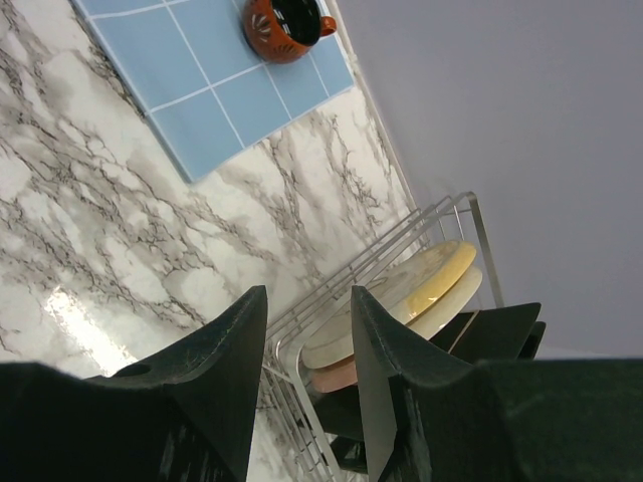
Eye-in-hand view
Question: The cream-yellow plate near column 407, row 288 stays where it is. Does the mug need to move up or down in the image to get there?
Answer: down

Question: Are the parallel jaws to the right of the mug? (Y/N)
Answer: Y

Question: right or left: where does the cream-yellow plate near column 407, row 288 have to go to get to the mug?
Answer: left

